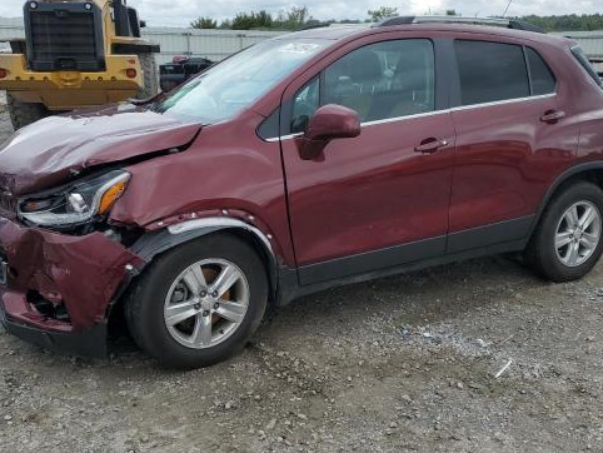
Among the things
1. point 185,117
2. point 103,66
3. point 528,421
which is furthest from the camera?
point 103,66

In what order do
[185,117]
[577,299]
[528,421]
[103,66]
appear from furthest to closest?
[103,66] → [577,299] → [185,117] → [528,421]

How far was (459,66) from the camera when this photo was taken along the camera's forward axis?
401cm

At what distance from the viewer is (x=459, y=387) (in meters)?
3.28

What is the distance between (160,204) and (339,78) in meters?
1.30

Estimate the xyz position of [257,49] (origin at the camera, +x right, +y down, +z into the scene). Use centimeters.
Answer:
(-31, -122, 435)

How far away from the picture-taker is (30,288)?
3.16 meters

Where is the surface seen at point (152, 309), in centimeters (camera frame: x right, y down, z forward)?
(-72, 40, 309)

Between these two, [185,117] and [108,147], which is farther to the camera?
[185,117]

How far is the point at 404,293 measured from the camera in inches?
175

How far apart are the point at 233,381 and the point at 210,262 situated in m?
0.63

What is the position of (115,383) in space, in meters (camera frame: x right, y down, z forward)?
(-0.95, 0.80, 3.27)

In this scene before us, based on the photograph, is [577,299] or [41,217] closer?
[41,217]

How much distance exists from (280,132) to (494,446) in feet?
6.10

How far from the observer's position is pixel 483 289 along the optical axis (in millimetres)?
4557

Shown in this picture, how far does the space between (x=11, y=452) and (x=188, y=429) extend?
0.75 meters

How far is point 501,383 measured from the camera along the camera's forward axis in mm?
3329

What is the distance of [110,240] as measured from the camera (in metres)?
2.97

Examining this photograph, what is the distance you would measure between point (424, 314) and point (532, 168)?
120cm

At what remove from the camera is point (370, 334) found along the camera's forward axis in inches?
151

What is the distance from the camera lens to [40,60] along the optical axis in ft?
32.3

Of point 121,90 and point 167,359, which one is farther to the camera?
point 121,90

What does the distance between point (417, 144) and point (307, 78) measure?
0.77m
